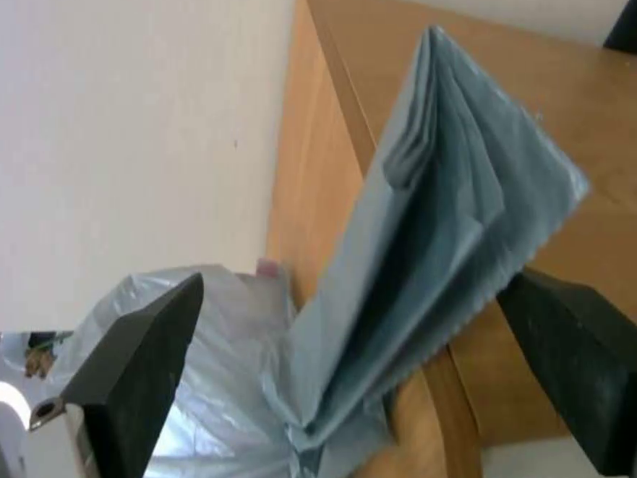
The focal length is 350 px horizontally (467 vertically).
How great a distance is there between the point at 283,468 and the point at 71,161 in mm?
401

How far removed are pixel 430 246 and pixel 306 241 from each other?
19.5 cm

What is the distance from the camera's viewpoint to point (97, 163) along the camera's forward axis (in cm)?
42.2

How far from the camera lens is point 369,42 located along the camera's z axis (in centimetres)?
30.3

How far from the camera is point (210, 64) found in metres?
0.39

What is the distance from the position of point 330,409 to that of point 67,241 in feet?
1.56

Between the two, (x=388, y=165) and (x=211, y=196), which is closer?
(x=388, y=165)

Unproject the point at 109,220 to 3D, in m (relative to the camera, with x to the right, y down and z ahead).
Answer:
(-0.280, -0.018, 0.465)

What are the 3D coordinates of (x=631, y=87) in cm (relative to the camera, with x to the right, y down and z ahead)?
(34.8, -12.6, 38.6)

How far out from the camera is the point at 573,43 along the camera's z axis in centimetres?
45.8

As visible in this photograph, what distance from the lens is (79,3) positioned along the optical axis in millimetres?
337

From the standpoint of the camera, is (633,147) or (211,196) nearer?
(633,147)

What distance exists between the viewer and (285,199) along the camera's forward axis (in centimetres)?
38.4

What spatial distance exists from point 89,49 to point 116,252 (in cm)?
21.7

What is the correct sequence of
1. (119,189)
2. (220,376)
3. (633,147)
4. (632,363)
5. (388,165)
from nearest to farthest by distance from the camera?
1. (632,363)
2. (388,165)
3. (220,376)
4. (633,147)
5. (119,189)

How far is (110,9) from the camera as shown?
13.54 inches

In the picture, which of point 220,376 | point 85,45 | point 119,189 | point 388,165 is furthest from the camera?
point 119,189

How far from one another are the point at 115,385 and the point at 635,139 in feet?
1.31

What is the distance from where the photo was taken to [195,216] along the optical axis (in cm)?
49.0

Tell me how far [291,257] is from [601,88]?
0.35 m

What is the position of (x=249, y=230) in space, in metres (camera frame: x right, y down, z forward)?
(-0.103, -0.010, 0.521)

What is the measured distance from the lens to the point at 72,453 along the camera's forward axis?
63 millimetres

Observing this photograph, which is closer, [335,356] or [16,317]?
[335,356]
